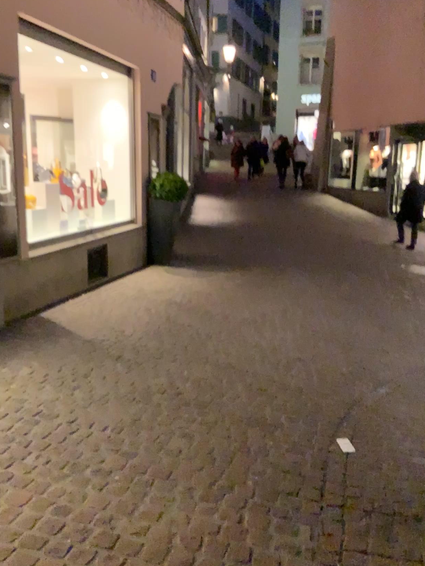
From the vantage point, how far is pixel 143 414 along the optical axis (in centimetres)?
330

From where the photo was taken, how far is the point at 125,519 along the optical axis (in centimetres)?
225

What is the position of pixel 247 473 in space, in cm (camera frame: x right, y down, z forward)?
(17, 93, 271)

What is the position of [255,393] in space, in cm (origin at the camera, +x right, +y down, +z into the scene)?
(30, 76, 386)

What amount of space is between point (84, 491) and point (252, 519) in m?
0.73

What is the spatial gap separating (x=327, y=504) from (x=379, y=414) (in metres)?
1.34

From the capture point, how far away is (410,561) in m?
2.14

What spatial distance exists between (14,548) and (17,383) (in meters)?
1.65

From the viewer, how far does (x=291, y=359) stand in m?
4.72

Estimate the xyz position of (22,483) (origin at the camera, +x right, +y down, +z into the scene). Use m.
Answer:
(-0.83, 0.88, 2.43)

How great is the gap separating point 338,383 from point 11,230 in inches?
116

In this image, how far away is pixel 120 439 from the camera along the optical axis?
2933mm

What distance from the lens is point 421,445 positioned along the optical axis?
10.5ft

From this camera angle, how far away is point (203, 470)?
2694mm

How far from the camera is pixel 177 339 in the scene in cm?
488

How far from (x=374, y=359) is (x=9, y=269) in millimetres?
3275

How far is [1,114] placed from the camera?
4449 millimetres
